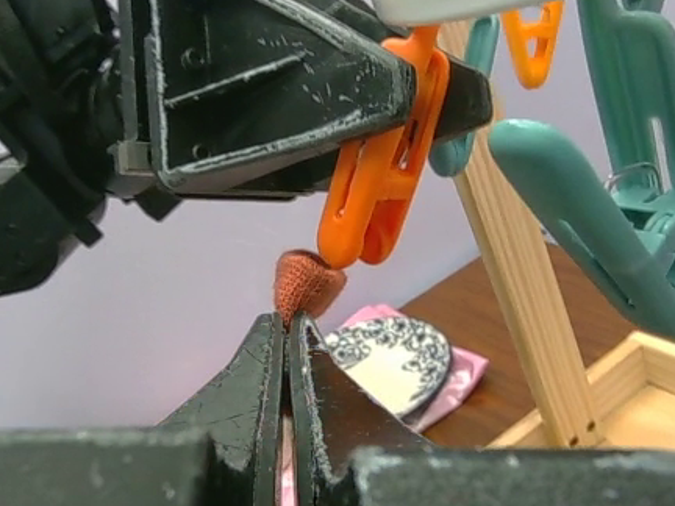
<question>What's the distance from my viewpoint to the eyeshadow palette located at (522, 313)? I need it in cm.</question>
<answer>I can't see the eyeshadow palette here.</answer>
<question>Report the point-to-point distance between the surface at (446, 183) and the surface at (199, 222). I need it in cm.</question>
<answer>approx. 37.3 centimeters</answer>
